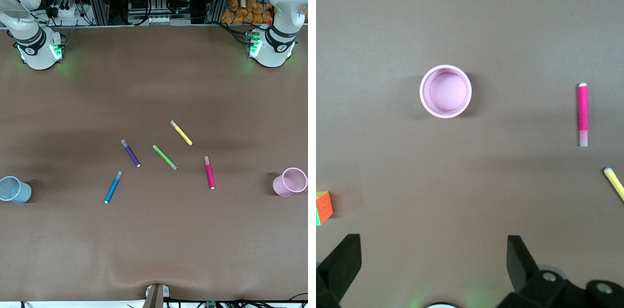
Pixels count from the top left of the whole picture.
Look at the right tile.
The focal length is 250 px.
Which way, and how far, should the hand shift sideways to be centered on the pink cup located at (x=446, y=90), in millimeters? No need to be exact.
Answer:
2 to the right
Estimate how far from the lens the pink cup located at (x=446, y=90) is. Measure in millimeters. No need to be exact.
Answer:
519
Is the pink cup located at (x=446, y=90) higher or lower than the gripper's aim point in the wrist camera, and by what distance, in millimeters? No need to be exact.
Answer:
168 up
